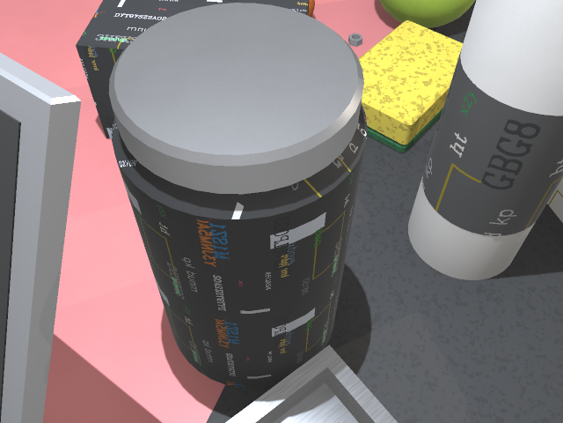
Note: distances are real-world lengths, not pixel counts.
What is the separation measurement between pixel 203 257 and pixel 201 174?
35 mm

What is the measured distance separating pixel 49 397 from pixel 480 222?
21.5cm

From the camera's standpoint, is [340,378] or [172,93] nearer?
[172,93]

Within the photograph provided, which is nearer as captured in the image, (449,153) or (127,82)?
(127,82)

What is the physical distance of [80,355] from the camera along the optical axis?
0.874 feet

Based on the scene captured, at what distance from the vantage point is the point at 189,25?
0.18 meters

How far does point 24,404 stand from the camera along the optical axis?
160mm

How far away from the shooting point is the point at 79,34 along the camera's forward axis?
1.416 feet

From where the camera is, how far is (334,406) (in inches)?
9.76

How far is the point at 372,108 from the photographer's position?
13.52 inches

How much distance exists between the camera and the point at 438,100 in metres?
0.35

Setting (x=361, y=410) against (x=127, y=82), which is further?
(x=361, y=410)

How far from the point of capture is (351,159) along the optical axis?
0.542ft

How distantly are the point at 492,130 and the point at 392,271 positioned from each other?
0.10 meters

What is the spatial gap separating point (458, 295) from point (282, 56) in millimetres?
177

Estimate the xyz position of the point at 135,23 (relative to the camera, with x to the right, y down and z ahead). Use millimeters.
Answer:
(-83, -108, 316)

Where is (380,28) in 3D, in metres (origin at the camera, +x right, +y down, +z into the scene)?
(0.079, -0.146, 0.440)
